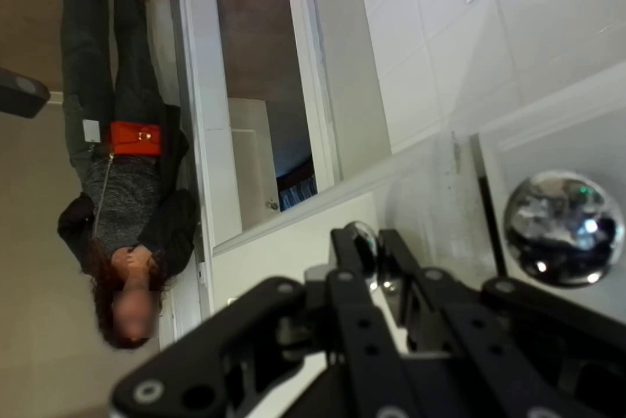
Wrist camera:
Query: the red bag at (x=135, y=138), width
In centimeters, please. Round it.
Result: Around 12 centimeters.
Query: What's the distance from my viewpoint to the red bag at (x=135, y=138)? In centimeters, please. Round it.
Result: Around 163 centimeters.
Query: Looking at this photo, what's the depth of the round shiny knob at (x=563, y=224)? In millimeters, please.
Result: Around 121 millimeters.
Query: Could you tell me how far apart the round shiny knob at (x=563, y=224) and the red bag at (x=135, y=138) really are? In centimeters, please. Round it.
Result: Around 168 centimeters.
